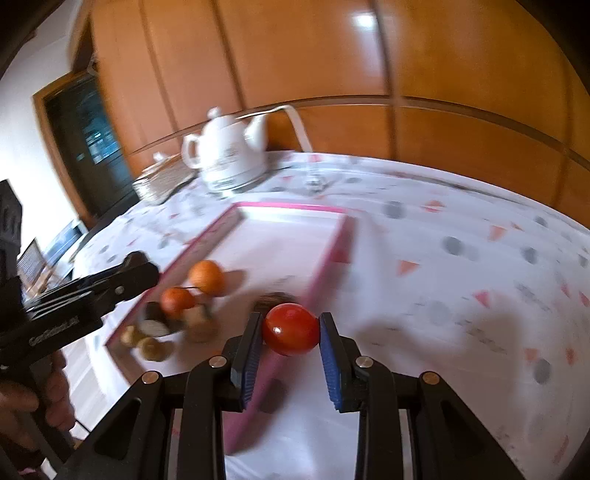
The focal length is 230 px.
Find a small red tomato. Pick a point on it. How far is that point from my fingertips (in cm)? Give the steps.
Where the fingertips would meet: pixel (291, 320), depth ≈ 12.9 cm
Small red tomato: pixel (290, 329), depth ≈ 10.8 cm
Ahead = object depth − fingertip depth = 10.8 − 12.9 = -2.1 cm
Right of the fingertips ≈ -0.1 cm
Down from the fingertips ≈ -0.2 cm
Distance = √(ahead² + right² + down²) = √((-2.1)² + (-0.1)² + (-0.2)²) = 2.1 cm
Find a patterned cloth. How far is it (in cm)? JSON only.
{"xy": [465, 279], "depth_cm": 20.3}
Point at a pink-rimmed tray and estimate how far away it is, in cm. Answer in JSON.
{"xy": [267, 247], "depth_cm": 29.7}
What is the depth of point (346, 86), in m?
0.34
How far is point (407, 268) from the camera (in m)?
0.23
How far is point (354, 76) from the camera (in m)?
0.32
